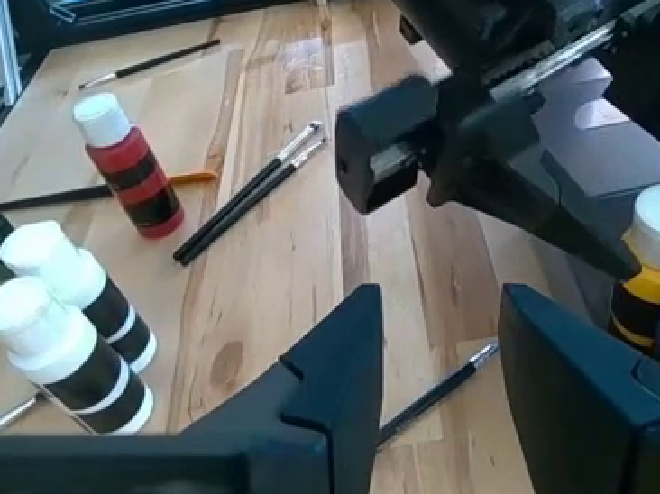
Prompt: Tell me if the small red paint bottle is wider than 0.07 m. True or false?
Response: False

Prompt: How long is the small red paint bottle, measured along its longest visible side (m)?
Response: Somewhere around 0.100 m.

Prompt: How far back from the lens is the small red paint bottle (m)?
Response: It's roughly 0.344 m from the lens.

